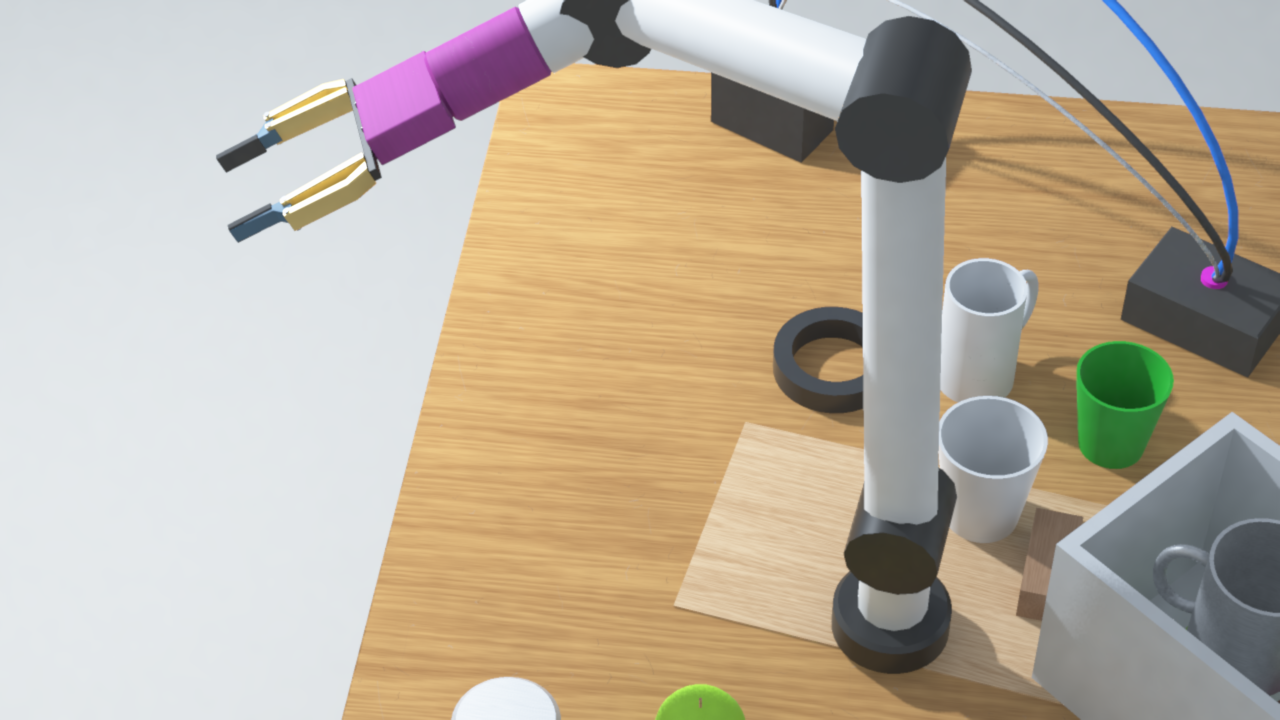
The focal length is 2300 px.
(1) nearer the camera? the mug at column 1223, row 615 or the cup at column 1119, row 401
Reply in plain English.
Solution: Between the mug at column 1223, row 615 and the cup at column 1119, row 401, the lens is nearest to the mug.
(2) What is the depth value of the point at column 664, row 594? A rough figure will do. Reply in plain English.
Solution: The distance between the lens and the point at column 664, row 594 is 1.9 meters.
(3) Tell me the distance from the viewpoint to the point at column 1063, row 672. A rough figure will do. Reply in plain English.
Solution: The estimated depth of the point at column 1063, row 672 from the camera is 1.8 meters.
